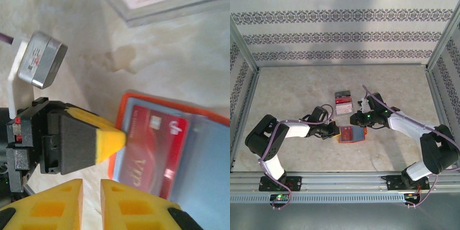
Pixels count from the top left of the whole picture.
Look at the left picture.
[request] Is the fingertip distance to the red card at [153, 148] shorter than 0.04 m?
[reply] No.
